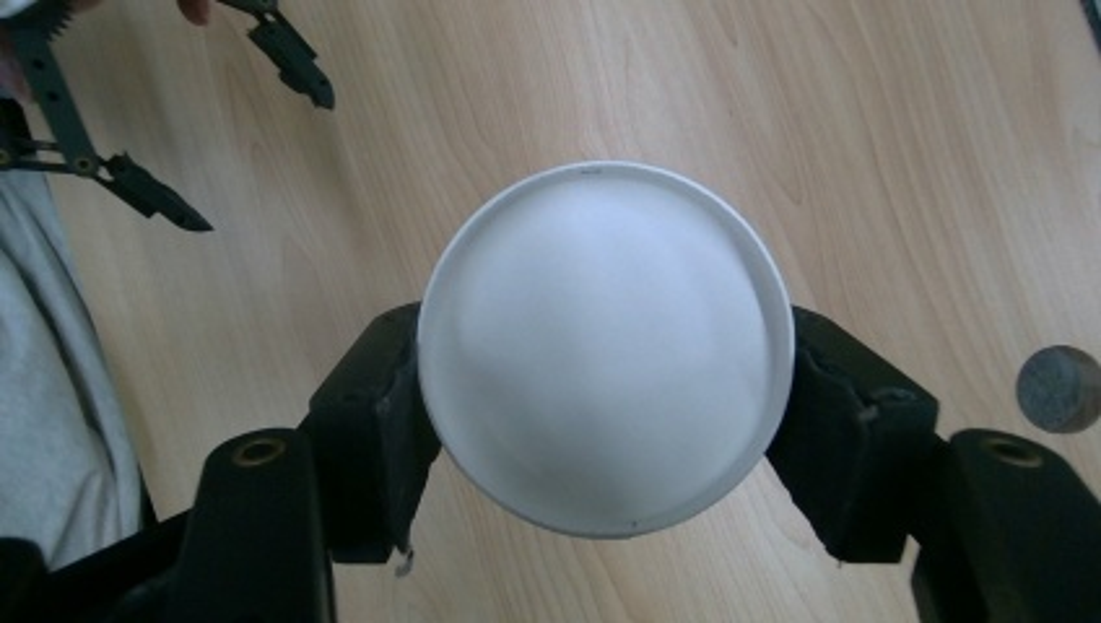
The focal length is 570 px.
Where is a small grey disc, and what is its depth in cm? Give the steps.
Location: (1058, 388)
Edges: (1058, 346), (1058, 432)
Span in pixels = 432 − 346 = 86 px
Actual span ≈ 4.8 cm
Depth = focal length × actual span ÷ span in pixels = 570 × 4.8 ÷ 86 = 31.8 cm
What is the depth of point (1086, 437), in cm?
31.5
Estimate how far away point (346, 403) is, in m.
0.068
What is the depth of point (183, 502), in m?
0.332
